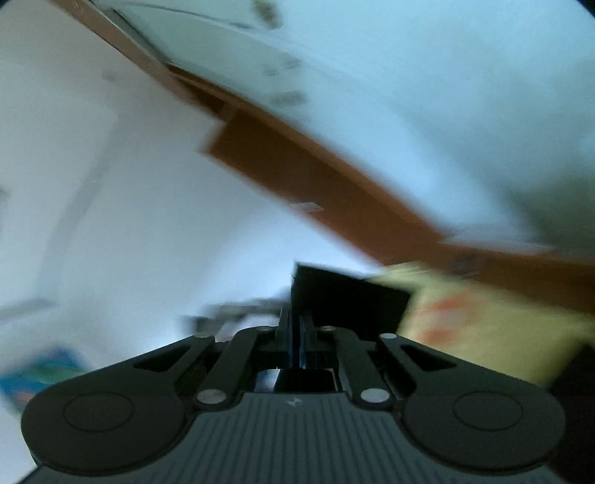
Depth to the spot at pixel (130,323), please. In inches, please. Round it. about 104 in
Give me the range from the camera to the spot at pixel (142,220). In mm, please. about 2568 mm
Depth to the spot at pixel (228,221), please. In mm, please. about 2532 mm
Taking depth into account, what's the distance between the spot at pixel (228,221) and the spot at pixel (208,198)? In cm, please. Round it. about 30 cm
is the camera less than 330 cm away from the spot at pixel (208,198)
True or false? true
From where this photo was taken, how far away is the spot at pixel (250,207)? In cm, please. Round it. about 251 cm
